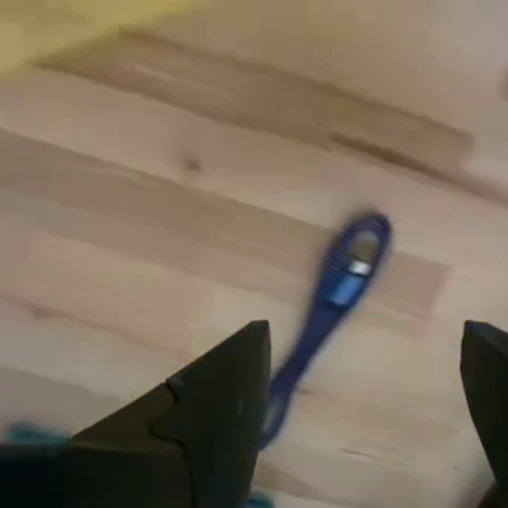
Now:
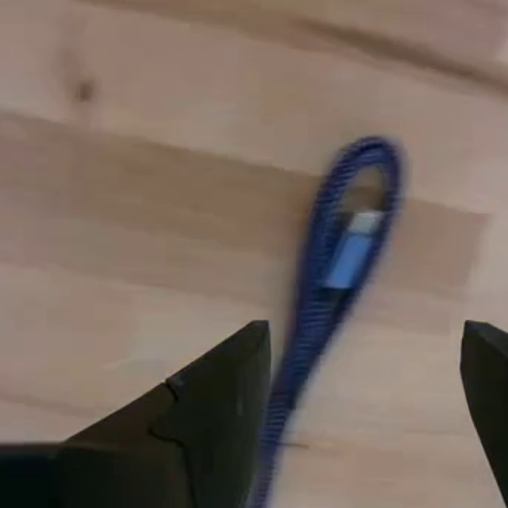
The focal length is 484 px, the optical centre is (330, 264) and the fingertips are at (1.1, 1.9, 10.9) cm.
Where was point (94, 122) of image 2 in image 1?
[197, 183]
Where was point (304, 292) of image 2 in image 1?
[317, 300]
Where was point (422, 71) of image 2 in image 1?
[413, 173]
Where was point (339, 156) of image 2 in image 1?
[350, 221]
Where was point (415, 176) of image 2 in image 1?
[400, 238]
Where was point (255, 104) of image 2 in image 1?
[299, 183]
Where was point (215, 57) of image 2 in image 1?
[277, 152]
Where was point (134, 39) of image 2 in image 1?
[227, 137]
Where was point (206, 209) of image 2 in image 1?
[260, 242]
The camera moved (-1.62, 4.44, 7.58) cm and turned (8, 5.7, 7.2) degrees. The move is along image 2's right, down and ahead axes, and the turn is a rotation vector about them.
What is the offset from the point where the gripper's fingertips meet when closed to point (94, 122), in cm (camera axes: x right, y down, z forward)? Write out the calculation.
In image 1: (197, 183)
Lens distortion: small
Without the rotation = (197, 183) rotated by (-8, -5.7, -7.2) degrees = (140, 270)
Shift in y = 270 - 122 = 148 px
Pixels from centre = 270 - 264 = 6 px
Depth = (focal length · move down - pixels from centre · move ahead) / shift = (484 · 4.44 - 6 · 7.58) / 148 = (2148.96 - 45.48) / 148 = 2103.48 / 148 = 14.2 cm
Right of the camera = (x - centre x) · depth / focal length = (94 - 330) · 14.2 / 484 = -6.9 cm
Down from the camera = (y - centre y) · depth / focal length = (122 - 264) · 14.2 / 484 = -4.2 cm
Offset = (right, down, depth) - fingertips = (-6.9, -4.2, 14.2) - (1.1, 1.9, 10.9) = (-8.0, -6.1, 3.3) cm
Between the fingers? no
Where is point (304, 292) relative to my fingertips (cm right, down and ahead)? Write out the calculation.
In image 1: (317, 300)
Lens distortion: small
Without the rotation = (317, 300) rotated by (-8, -5.7, -7.2) degrees = (277, 374)
Shift in y = 374 - 292 = 82 px
Pixels from centre = 374 - 264 = 110 px
Depth = (focal length · move down - pixels from centre · move ahead) / shift = (484 · 4.44 - 110 · 7.58) / 82 = (2148.96 - 833.8) / 82 = 1315.16 / 82 = 16.0 cm
Right of the camera = (x - centre x) · depth / focal length = (304 - 330) · 16.0 / 484 = -0.9 cm
Down from the camera = (y - centre y) · depth / focal length = (292 - 264) · 16.0 / 484 = 0.9 cm
Offset = (right, down, depth) - fingertips = (-0.9, 0.9, 16.0) - (1.1, 1.9, 10.9) = (-2.0, -1.0, 5.1) cm
Between the fingers? no
